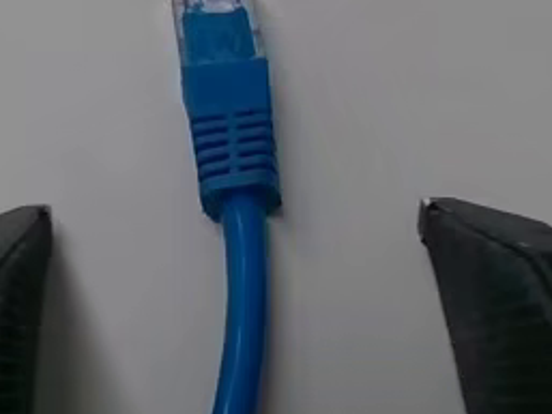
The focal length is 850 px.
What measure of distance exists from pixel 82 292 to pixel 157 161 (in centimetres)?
2.2

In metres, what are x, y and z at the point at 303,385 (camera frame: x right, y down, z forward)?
(0.003, 0.020, 0.098)

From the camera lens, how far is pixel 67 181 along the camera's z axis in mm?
110

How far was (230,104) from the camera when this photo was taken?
0.110 metres

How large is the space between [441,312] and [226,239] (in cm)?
2.7

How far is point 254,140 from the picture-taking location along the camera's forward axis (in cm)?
10.9

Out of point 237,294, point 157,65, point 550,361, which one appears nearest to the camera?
point 550,361

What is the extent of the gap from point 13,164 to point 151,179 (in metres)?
0.019

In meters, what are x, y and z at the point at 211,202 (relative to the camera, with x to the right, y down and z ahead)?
(-0.008, -0.001, 0.107)

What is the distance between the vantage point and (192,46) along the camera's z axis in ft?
0.374

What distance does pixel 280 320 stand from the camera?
102 millimetres

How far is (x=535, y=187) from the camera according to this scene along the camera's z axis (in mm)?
116

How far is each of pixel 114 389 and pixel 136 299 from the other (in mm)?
12

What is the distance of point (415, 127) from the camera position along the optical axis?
120mm

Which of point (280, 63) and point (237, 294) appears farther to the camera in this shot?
point (280, 63)

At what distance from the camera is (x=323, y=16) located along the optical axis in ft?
0.428

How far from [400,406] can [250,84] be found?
0.044 meters

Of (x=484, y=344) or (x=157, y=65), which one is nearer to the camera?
(x=484, y=344)

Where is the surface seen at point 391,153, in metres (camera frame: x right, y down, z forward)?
(0.015, -0.007, 0.117)

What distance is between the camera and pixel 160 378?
9.6 cm

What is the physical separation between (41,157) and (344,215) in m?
0.041

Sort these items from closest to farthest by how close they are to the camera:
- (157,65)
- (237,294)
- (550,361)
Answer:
(550,361) → (237,294) → (157,65)
